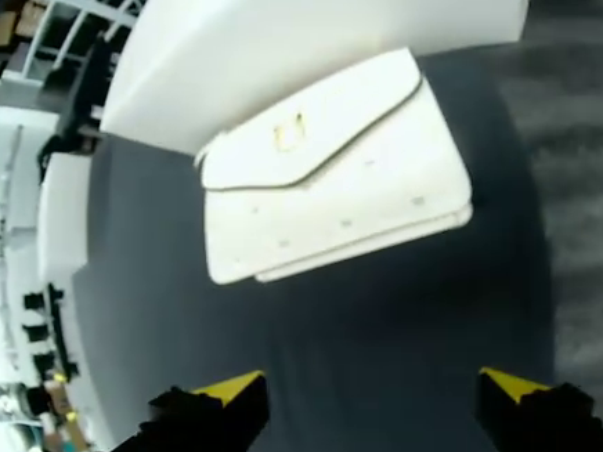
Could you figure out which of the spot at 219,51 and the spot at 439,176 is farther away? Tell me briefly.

The spot at 219,51 is the farther one.

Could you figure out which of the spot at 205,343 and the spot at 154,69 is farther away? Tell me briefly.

The spot at 205,343 is the farther one.

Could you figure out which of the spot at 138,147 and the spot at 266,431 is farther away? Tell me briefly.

The spot at 138,147 is the farther one.

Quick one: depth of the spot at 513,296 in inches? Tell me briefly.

That's 6.3 in.

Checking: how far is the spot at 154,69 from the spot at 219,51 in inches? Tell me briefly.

2.3 in

